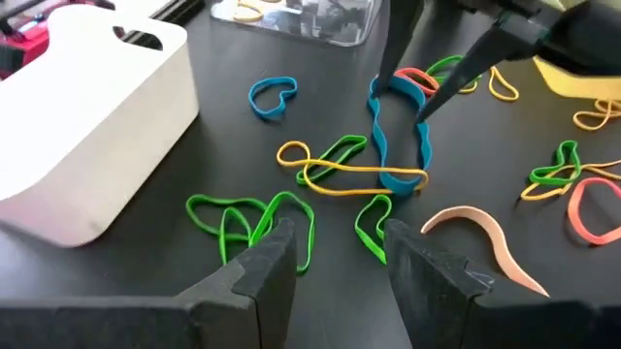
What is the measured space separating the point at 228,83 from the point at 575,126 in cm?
38.3

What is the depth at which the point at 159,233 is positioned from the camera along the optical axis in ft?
0.813

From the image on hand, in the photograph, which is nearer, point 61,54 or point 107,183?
point 107,183

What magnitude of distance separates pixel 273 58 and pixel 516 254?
0.328m

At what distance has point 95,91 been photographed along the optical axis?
32.2cm

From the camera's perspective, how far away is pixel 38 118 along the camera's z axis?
11.09 inches

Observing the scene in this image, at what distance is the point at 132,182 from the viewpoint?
0.257 m

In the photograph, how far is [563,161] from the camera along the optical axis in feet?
0.974

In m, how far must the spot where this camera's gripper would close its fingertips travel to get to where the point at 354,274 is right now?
0.136

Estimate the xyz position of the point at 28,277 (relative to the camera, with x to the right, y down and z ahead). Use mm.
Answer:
(-205, 72, 224)

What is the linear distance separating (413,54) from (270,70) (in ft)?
0.606

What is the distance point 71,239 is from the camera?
230 millimetres

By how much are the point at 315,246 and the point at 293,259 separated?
15.7cm

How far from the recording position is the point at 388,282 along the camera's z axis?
0.230m

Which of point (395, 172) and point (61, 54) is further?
point (61, 54)

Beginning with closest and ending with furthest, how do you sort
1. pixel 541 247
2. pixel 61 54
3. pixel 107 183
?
pixel 107 183 < pixel 541 247 < pixel 61 54

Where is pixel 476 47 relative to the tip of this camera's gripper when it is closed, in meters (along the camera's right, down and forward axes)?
(0.089, -0.098, 0.079)

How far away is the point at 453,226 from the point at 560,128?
18.9cm

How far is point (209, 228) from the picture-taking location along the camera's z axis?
248 millimetres

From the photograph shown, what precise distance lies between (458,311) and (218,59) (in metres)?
0.394

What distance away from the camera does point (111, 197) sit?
239 millimetres

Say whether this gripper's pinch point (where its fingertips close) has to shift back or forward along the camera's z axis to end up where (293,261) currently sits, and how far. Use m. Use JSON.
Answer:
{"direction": "back", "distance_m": 0.018}

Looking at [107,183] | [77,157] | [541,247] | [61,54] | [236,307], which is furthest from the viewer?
[61,54]

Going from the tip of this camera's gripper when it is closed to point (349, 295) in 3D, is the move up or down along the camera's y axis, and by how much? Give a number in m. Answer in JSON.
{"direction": "down", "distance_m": 0.065}

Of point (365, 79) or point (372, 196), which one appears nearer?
point (372, 196)

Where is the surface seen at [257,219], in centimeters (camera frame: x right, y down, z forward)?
(-4.5, 3.4, 25.7)

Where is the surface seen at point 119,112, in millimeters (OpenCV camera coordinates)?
(-137, -46, 220)
